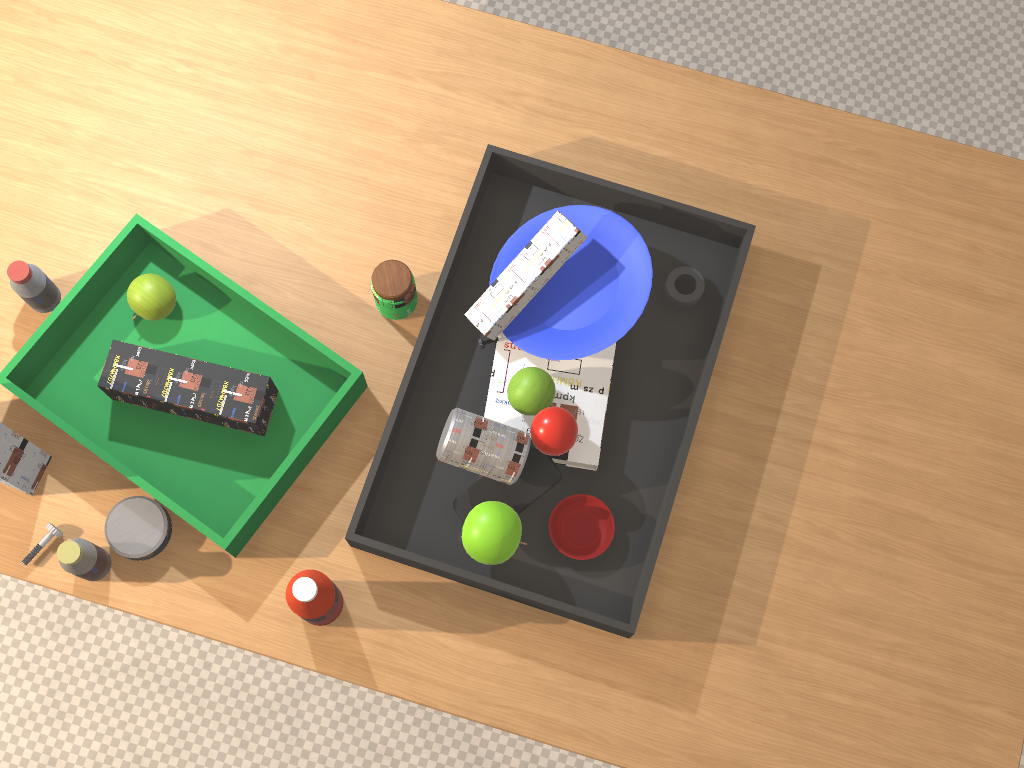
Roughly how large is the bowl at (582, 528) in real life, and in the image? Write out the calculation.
Real span ≈ 8.9 cm
Endpoints: (582, 494), (582, 559)
Span in pixels = 559 - 494 = 65 px
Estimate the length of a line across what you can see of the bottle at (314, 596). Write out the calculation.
Real span ≈ 5.8 cm
Endpoints: (297, 614), (331, 581)
Span in pixels = √((331 - 297)² + (614 - 581)²) = 47 px
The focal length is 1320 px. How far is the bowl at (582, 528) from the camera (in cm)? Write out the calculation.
Distance from the camera = focal length · real span / span in pixels = 1320 · 8.9 / 65 = 180.7 cm
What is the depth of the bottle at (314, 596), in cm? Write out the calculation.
Distance from the camera = focal length · real span / span in pixels = 1320 · 5.8 / 47 = 162.9 cm
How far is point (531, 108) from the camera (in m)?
1.991
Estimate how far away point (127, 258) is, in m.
1.891
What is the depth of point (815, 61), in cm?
300.3
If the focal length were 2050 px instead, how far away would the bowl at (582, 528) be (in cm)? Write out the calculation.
Distance from the camera = focal length · real span / span in pixels = 2050 · 8.9 / 65 = 280.7 cm
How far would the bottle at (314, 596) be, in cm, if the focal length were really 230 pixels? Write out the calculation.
Distance from the camera = focal length · real span / span in pixels = 230 · 5.8 / 47 = 28.4 cm
